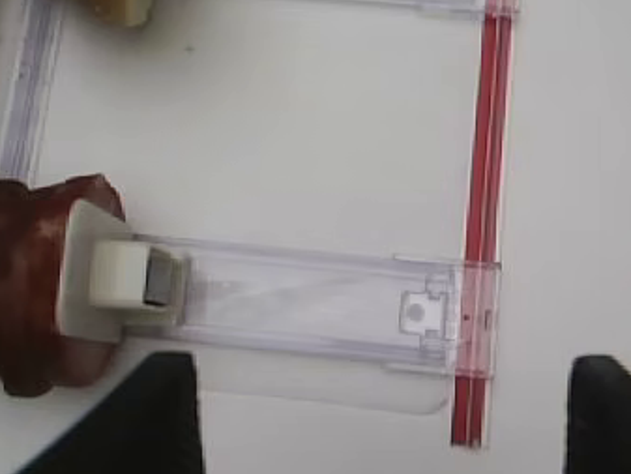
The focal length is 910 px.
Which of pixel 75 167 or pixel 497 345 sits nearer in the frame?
pixel 497 345

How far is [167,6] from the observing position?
13.07 inches

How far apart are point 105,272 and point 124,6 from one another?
8.2 cm

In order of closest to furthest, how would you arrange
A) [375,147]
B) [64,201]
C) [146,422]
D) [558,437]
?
1. [146,422]
2. [64,201]
3. [558,437]
4. [375,147]

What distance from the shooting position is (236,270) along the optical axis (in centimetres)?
31.5

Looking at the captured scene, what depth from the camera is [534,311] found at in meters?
0.304

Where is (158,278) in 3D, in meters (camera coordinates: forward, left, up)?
(0.289, 0.048, -0.012)

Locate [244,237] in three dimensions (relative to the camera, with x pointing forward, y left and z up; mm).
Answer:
(317, 24, 0)

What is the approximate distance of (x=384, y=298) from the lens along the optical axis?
0.309 metres

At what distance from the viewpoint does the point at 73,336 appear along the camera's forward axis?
0.268 meters

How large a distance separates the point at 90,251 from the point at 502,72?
0.152m

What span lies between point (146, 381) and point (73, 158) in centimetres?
23.1

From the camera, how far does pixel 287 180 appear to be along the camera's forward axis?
1.045ft

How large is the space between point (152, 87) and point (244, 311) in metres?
0.087

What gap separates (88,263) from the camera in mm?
273

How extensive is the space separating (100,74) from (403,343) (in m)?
0.144

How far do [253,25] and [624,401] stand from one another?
25.3cm

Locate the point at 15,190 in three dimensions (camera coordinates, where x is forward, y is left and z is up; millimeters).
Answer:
(279, 88, 14)

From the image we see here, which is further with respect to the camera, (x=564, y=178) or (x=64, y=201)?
(x=564, y=178)

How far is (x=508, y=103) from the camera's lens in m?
0.315

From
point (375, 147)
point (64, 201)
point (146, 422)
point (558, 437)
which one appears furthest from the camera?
point (375, 147)

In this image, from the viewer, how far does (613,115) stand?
311 millimetres
